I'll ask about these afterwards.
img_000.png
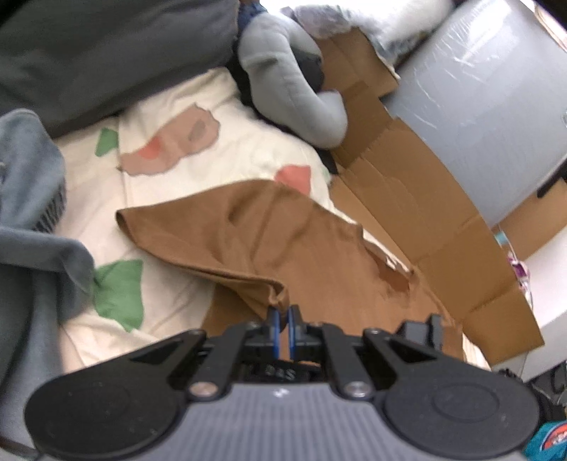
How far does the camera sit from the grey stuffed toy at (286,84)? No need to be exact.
about 32 centimeters
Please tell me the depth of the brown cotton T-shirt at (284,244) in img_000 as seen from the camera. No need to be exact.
about 31 centimeters
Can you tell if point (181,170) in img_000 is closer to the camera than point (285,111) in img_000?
yes
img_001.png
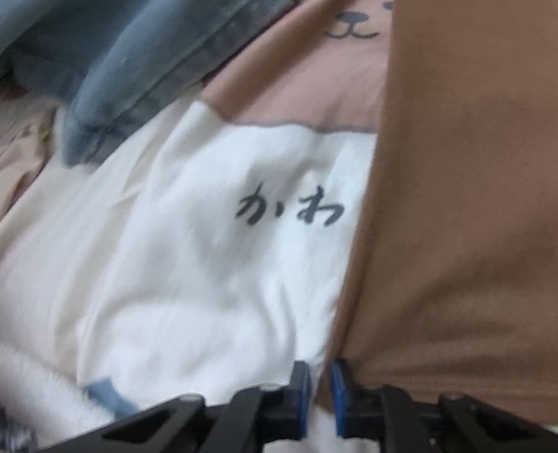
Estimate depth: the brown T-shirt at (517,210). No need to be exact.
about 14 centimeters
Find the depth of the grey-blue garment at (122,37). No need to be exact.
about 16 centimeters
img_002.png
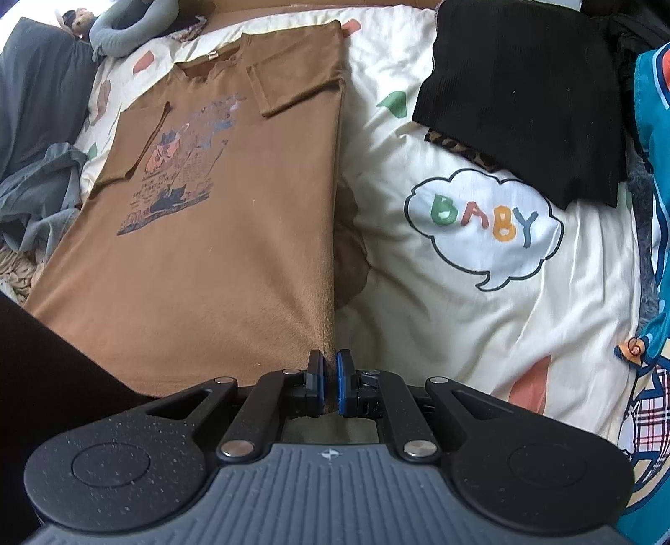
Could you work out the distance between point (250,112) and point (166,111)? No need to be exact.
about 25 centimeters
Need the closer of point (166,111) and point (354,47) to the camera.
point (354,47)
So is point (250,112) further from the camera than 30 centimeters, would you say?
yes
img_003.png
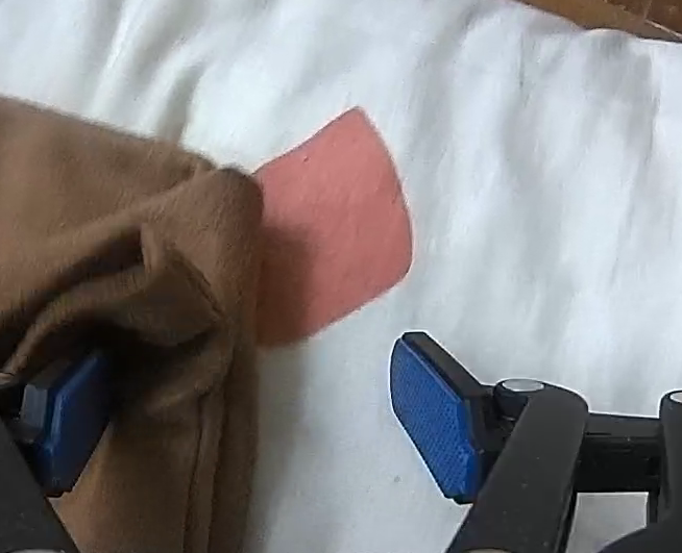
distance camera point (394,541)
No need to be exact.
about 16 centimeters
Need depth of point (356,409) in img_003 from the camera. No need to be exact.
about 17 centimeters
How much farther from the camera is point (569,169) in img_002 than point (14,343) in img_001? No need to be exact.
7 centimeters
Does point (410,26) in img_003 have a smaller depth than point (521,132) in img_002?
yes
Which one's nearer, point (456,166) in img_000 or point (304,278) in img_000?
point (304,278) in img_000
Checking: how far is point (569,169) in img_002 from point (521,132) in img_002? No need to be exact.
about 7 centimeters
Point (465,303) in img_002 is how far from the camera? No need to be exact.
about 28 centimeters
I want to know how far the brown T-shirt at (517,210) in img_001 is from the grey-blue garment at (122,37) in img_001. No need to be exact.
about 21 centimeters
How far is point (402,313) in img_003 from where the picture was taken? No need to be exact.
about 18 centimeters
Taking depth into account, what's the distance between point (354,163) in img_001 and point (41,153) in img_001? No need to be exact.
about 19 centimeters
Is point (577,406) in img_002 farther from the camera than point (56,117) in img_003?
yes
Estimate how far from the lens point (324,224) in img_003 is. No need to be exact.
about 19 centimeters
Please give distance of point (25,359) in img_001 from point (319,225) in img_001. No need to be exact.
about 18 centimeters
